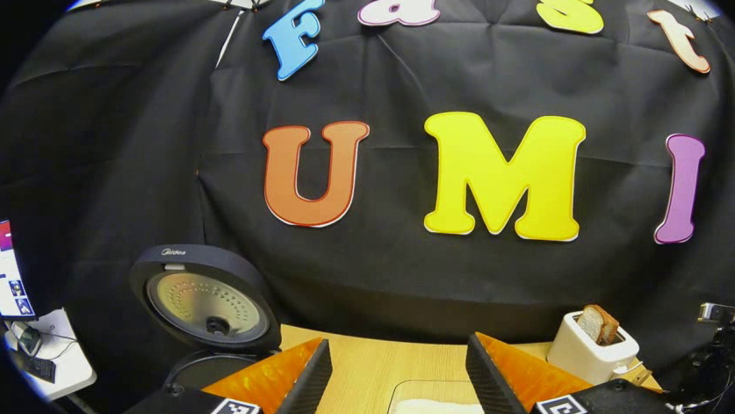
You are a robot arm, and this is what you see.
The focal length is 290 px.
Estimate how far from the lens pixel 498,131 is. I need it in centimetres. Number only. 48.7
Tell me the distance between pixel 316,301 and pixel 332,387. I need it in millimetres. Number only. 282
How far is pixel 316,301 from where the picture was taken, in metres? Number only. 0.708
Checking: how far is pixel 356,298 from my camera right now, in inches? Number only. 25.8
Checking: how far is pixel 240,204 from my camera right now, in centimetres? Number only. 77.5
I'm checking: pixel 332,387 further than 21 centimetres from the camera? Yes
